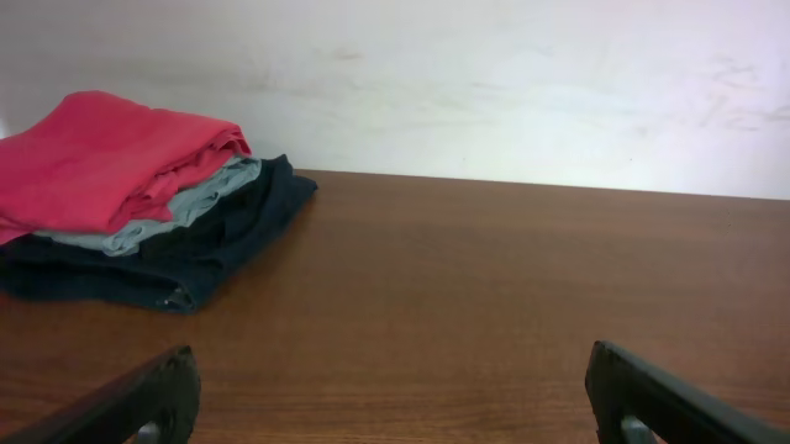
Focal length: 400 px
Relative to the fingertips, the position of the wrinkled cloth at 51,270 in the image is higher.
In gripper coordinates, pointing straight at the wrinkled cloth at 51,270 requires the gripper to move down.
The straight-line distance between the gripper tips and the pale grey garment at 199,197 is 37 centimeters.
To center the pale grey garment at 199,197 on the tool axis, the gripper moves 20 centimeters left and 8 centimeters down.
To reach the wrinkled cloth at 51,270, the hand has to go left.
